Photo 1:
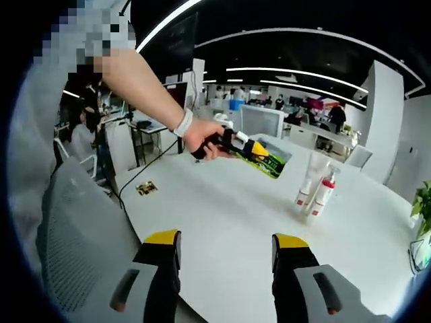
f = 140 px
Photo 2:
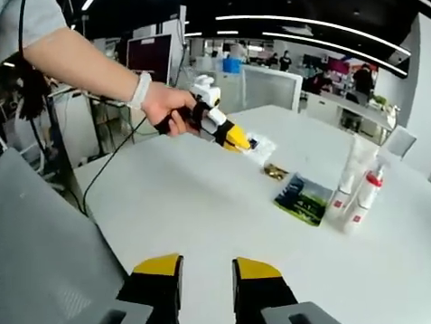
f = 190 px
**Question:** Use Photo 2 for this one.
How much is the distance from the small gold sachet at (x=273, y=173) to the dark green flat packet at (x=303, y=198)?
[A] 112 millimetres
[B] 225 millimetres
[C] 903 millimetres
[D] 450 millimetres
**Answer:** [A]

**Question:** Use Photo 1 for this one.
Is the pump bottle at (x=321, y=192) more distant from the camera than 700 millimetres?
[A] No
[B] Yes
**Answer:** [A]

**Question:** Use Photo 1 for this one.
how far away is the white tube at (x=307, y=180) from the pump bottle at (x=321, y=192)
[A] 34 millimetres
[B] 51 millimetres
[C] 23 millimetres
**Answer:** [B]

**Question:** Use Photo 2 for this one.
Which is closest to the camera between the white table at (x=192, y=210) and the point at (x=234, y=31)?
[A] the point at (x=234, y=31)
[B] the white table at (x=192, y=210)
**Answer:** [B]

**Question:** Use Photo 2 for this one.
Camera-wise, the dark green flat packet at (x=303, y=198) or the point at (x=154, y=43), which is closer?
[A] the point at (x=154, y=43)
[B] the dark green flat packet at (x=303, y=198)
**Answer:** [B]

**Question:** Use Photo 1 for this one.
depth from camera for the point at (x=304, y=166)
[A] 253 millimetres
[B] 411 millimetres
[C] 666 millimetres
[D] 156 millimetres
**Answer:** [C]

